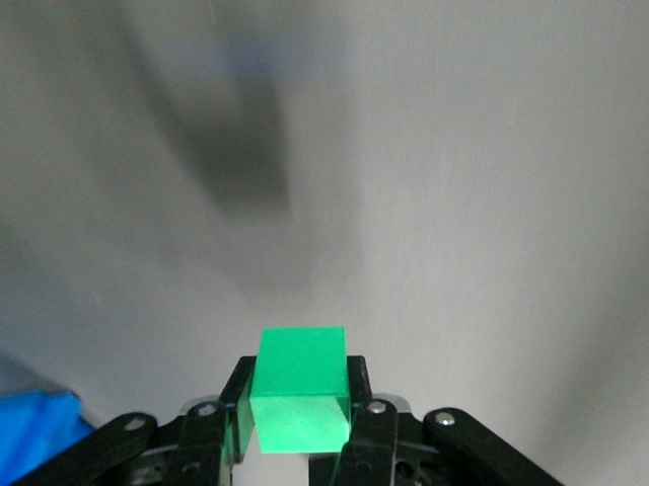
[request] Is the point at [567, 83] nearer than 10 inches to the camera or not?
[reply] yes
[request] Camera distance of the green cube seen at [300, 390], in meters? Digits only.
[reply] 0.136
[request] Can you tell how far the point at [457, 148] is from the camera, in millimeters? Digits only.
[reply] 194
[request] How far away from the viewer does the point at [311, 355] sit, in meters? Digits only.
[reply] 0.150
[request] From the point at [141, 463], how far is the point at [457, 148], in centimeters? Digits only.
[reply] 18.1
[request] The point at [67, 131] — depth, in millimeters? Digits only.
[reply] 179
